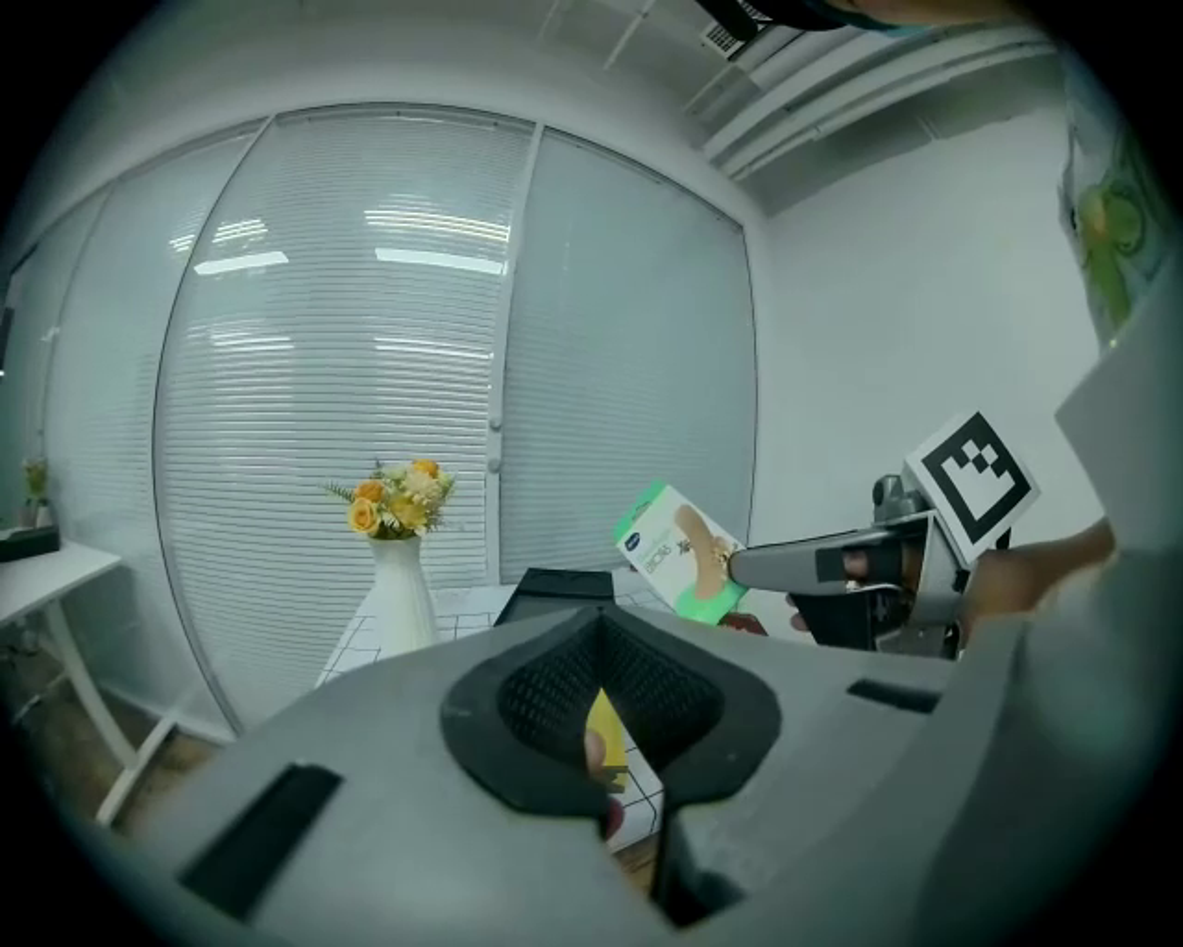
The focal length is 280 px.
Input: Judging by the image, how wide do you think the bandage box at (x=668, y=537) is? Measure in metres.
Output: approximately 0.068 m
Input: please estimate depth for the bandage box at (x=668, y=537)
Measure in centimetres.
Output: approximately 21.3 cm
